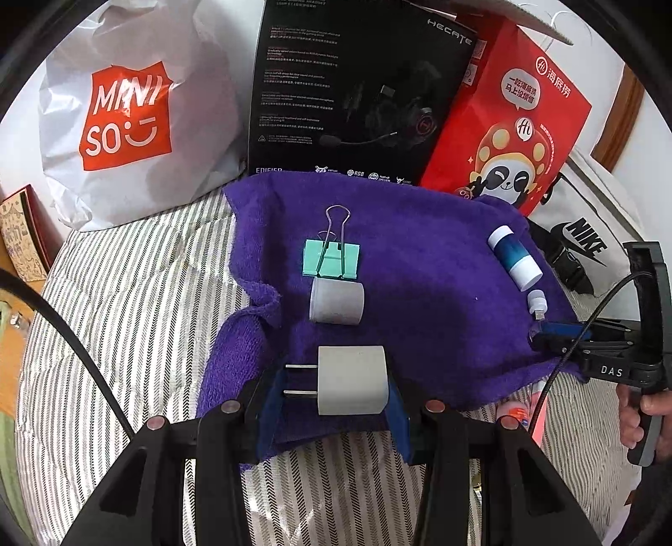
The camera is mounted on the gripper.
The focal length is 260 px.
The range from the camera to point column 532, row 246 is 25.5 cm.
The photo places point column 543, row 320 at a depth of 20.8 cm.
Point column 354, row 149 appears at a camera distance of 24.6 cm.
